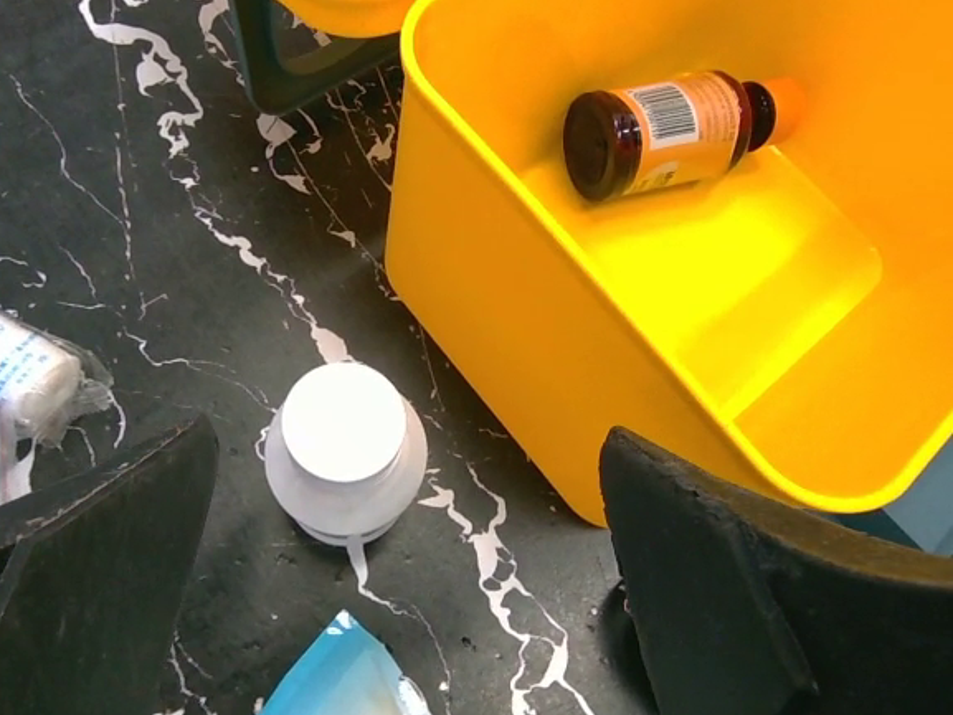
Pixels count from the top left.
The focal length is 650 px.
After trading the spots of the white bottle near (346, 454) and the brown bottle near (635, 141), which way would the white bottle near (346, 454) have moved in the picture, left or right?
Right.

After rotating the image 360 degrees, does the white bottle near (346, 454) appear to the left of the brown bottle near (635, 141)?
Yes.

